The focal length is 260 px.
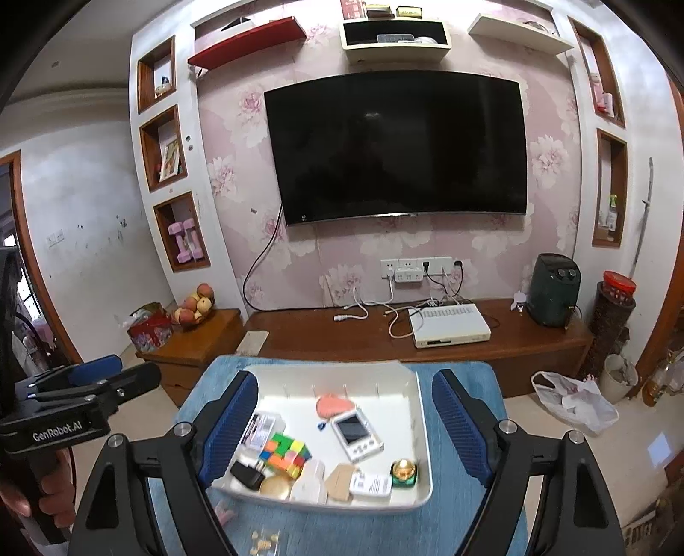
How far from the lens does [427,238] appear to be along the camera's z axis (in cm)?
110.4

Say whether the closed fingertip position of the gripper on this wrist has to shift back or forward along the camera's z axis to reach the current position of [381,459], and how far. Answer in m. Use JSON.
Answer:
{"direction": "forward", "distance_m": 0.227}

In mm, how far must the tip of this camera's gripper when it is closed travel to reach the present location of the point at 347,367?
317

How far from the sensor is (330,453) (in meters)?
0.375

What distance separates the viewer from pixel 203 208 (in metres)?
1.023

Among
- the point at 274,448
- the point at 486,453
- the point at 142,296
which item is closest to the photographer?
the point at 486,453

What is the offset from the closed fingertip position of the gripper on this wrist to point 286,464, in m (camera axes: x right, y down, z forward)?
(-0.084, 0.191, 0.185)

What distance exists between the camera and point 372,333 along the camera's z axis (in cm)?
110.8

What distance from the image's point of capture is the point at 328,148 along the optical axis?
2.956ft

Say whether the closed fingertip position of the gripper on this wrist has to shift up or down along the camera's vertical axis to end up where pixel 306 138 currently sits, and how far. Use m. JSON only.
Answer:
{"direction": "up", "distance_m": 0.682}

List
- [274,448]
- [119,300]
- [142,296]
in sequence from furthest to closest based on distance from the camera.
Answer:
[142,296]
[119,300]
[274,448]

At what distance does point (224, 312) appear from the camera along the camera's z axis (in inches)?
47.82

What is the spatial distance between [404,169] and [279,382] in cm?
87.4

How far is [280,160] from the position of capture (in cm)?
94.0

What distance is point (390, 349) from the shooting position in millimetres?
1006

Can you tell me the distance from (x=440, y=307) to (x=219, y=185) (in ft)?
3.865

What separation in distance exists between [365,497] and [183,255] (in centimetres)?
136.5

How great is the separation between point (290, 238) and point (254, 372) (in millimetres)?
831

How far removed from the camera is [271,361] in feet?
1.940

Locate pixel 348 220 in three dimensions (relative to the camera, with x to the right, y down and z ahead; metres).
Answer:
(0.009, -0.356, 1.100)

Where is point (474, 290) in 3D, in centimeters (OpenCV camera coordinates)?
(63.6, -6.0, 120.2)

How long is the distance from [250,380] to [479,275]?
1.266 metres

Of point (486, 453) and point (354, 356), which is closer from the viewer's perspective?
point (486, 453)

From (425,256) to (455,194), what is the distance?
322 mm

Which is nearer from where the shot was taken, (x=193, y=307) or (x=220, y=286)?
(x=193, y=307)

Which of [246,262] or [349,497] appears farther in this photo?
[246,262]

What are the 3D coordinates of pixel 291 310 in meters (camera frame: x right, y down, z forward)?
(-0.285, 0.041, 1.361)
